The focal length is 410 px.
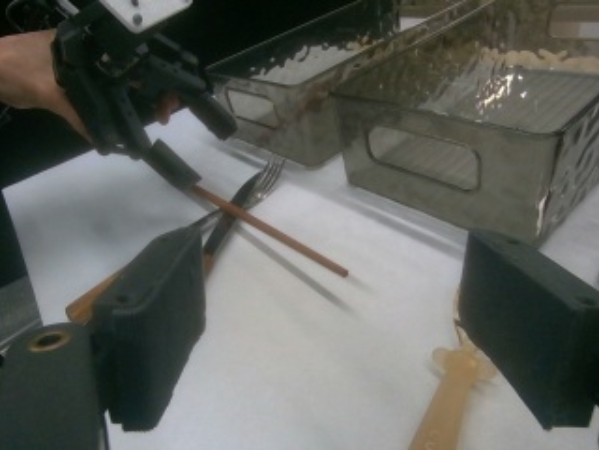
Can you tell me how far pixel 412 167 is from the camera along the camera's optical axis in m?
0.324

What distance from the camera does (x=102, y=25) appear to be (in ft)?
0.835

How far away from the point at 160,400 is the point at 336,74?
0.305 m

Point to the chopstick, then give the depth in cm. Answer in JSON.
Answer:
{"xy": [268, 229], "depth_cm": 29.2}

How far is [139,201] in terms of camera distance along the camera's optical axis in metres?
0.381

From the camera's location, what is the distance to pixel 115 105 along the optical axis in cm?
28.1

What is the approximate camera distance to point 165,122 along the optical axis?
351 mm

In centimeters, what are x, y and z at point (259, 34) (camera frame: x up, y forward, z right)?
(52.4, 111.9, -11.1)

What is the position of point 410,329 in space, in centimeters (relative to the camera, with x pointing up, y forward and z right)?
(-5.4, 21.2, 5.8)

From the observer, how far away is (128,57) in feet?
0.911

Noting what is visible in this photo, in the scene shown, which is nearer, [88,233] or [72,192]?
[88,233]

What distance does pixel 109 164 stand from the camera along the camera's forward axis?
45.8 centimetres

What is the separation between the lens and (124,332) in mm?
65

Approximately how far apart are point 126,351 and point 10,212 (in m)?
0.444

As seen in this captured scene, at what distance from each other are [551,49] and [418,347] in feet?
1.175

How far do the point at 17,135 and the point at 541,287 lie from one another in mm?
1355

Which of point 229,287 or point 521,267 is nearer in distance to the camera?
point 521,267
